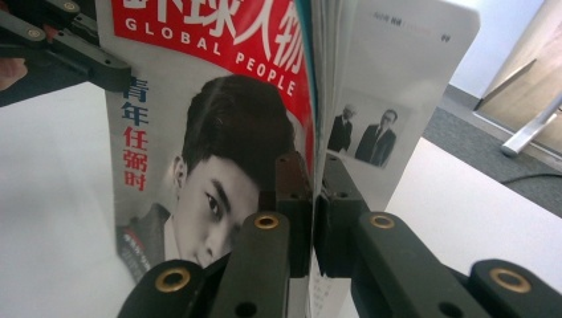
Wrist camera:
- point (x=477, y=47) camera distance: 145.5 cm.
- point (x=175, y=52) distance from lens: 16.7 cm.
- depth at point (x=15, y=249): 28.3 cm.
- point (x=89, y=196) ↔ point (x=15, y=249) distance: 7.8 cm.
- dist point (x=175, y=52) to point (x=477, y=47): 174.7 cm.
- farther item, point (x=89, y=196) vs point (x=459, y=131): Point (x=459, y=131).
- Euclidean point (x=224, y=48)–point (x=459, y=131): 162.9 cm.
